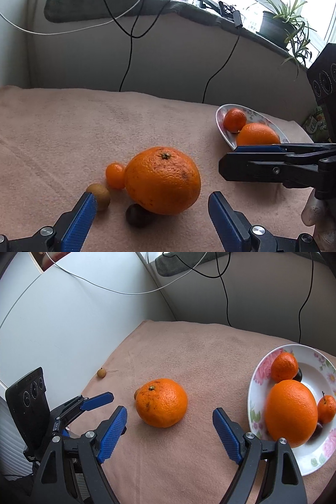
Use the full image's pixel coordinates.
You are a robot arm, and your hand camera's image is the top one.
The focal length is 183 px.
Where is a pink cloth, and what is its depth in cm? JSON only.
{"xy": [43, 138], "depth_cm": 21.2}
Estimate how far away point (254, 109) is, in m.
0.597
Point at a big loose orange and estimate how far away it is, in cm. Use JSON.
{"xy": [162, 180], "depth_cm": 14.6}
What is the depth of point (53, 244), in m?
0.066
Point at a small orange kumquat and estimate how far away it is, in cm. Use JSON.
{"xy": [115, 176], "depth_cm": 18.5}
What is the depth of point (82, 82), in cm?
43.5
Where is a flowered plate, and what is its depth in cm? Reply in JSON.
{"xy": [223, 122], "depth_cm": 29.2}
